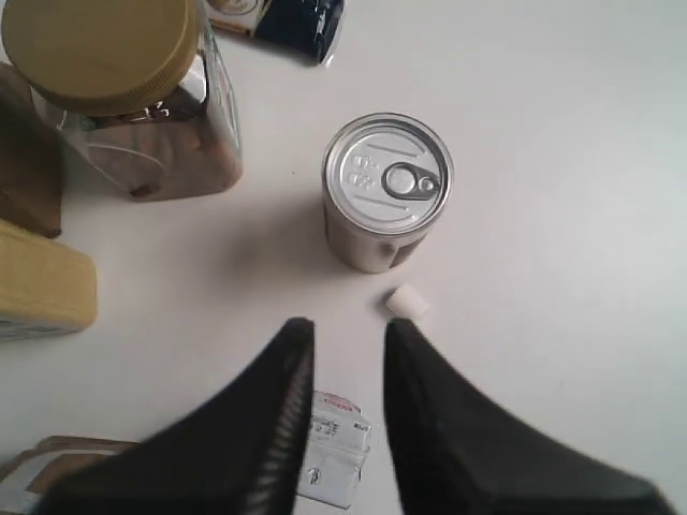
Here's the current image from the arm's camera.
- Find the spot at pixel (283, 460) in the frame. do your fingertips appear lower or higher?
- higher
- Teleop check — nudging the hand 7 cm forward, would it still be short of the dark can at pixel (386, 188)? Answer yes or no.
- yes
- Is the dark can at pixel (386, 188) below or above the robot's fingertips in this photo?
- above
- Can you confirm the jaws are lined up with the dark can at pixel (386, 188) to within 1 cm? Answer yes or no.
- no
